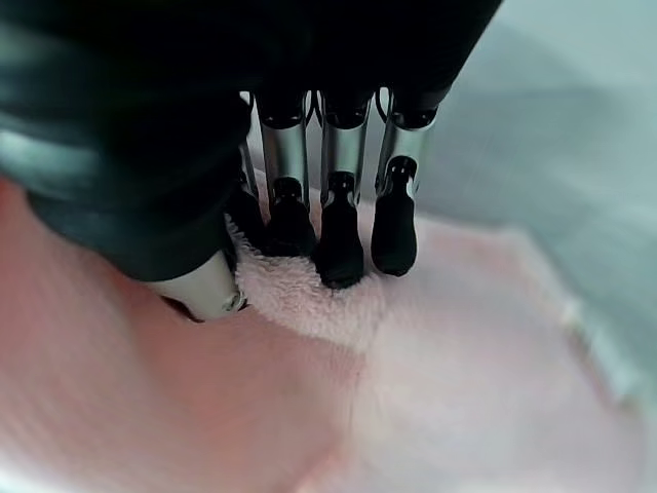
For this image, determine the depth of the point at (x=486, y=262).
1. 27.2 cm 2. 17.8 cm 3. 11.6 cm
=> 2
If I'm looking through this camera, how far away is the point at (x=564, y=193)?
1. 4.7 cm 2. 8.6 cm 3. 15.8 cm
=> 3
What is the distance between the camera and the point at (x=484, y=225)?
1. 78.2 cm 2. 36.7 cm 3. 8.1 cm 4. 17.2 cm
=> 4
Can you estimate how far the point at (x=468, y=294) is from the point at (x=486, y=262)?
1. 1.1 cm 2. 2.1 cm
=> 2
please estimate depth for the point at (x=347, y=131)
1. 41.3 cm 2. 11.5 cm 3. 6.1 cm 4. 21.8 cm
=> 2
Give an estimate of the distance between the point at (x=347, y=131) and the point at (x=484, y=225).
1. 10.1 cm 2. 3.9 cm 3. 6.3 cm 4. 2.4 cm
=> 1
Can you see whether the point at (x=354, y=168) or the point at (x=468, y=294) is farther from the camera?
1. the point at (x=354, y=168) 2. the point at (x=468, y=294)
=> 2
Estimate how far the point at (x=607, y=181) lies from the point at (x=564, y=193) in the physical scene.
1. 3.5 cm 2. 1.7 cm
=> 2
